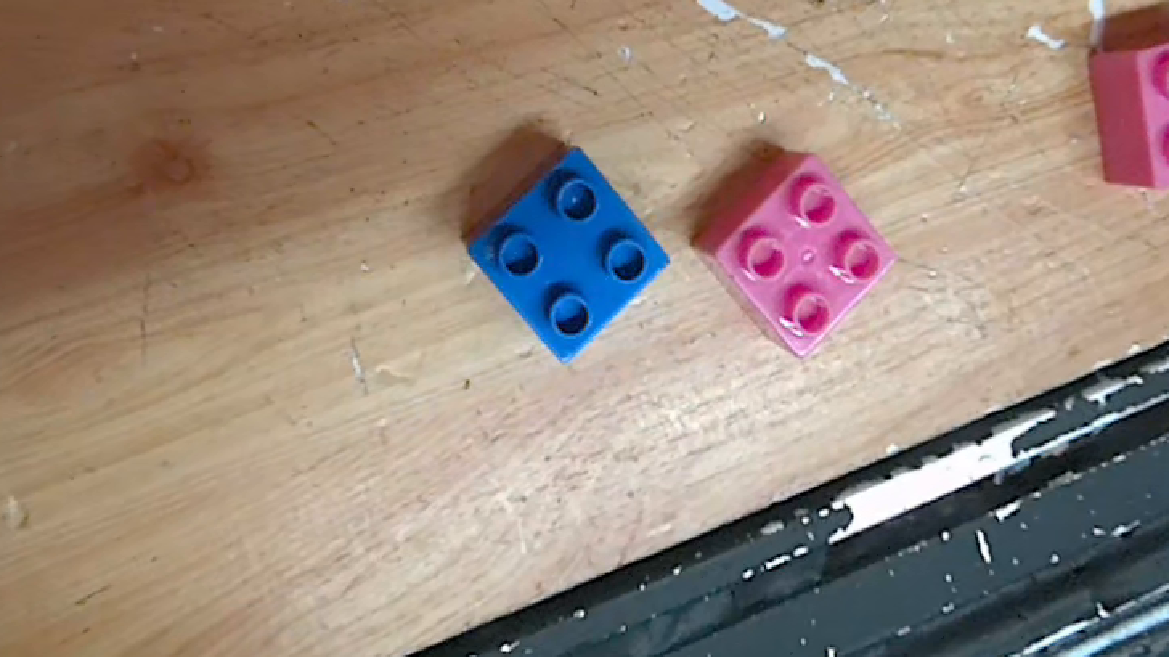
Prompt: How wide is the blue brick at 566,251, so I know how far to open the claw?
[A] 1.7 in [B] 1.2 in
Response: B

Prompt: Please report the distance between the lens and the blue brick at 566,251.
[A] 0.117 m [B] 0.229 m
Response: B

